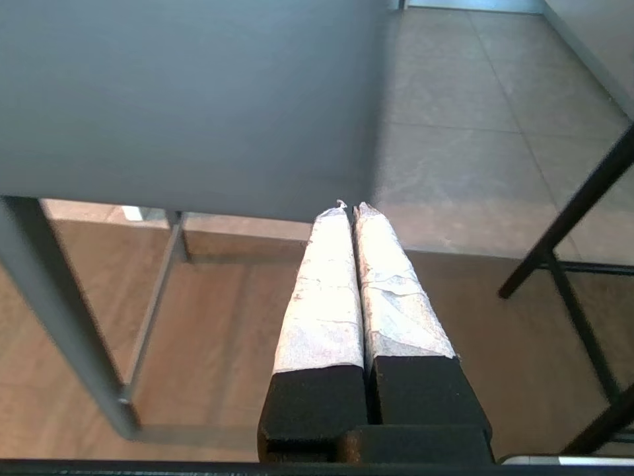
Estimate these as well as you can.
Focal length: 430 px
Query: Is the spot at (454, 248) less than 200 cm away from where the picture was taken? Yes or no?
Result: Yes
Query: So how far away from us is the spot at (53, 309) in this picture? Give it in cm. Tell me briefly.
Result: In this image, the depth of the spot at (53, 309) is roughly 46.9 cm.
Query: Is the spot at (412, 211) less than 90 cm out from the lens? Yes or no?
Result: No
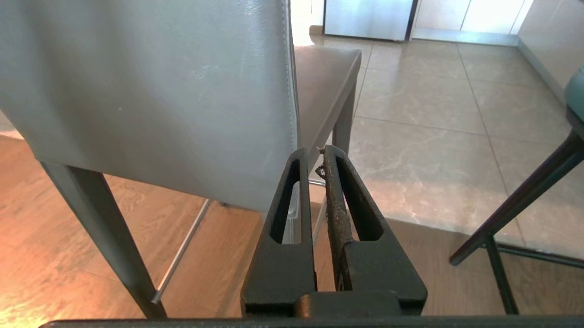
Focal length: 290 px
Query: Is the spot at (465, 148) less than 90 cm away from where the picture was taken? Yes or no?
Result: No
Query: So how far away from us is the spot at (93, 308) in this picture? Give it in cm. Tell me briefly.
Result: In this image, the depth of the spot at (93, 308) is roughly 75.5 cm.
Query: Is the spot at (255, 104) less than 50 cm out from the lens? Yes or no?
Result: Yes
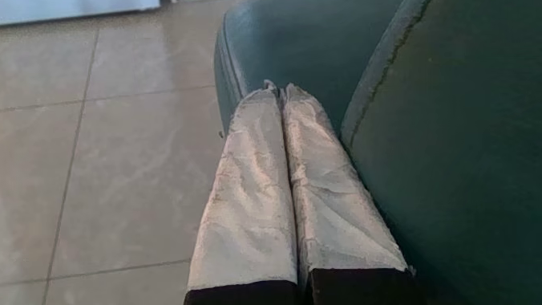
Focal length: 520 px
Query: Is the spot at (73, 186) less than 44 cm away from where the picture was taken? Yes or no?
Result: No
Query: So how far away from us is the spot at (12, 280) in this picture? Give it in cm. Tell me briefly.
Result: In this image, the depth of the spot at (12, 280) is roughly 89.9 cm.
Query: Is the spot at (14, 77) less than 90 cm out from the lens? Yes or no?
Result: No
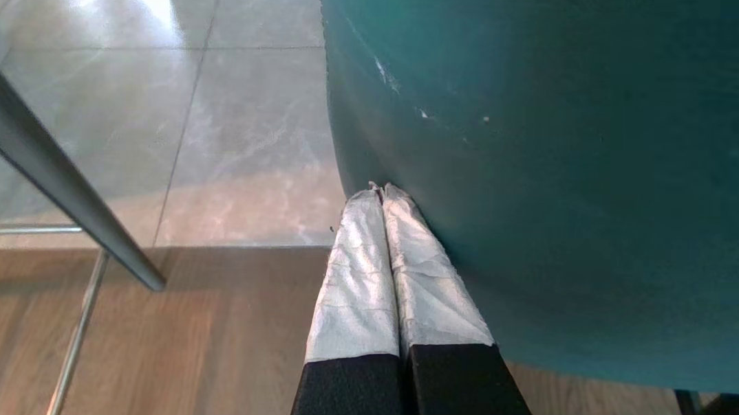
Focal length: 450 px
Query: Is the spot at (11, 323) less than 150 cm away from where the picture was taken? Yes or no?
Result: Yes
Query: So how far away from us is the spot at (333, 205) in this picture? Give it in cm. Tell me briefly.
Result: In this image, the depth of the spot at (333, 205) is roughly 87.0 cm.
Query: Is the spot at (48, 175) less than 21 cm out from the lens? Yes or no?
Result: No
